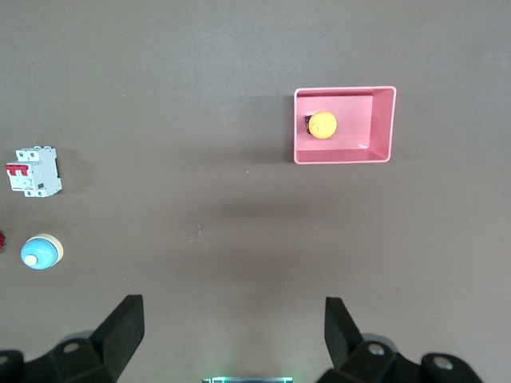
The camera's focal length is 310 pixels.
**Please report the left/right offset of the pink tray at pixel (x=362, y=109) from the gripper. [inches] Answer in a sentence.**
Seen from the wrist camera, the pink tray at pixel (x=362, y=109) is offset from the fingertips by 7.4 inches to the right.

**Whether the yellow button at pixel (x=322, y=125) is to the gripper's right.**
Yes

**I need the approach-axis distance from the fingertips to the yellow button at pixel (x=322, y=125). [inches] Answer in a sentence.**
The approach depth from the fingertips to the yellow button at pixel (x=322, y=125) is about 11.2 inches.

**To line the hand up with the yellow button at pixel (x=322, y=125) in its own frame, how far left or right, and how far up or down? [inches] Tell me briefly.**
It's 4.1 inches to the right and 4.8 inches up.

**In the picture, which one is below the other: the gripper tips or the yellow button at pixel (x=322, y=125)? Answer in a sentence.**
The gripper tips appear below the yellow button at pixel (x=322, y=125) in the picture.

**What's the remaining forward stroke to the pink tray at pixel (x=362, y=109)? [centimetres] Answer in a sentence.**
The forward offset of the pink tray at pixel (x=362, y=109) from the gripper's fingertips along the tool axis is 36.1 centimetres.

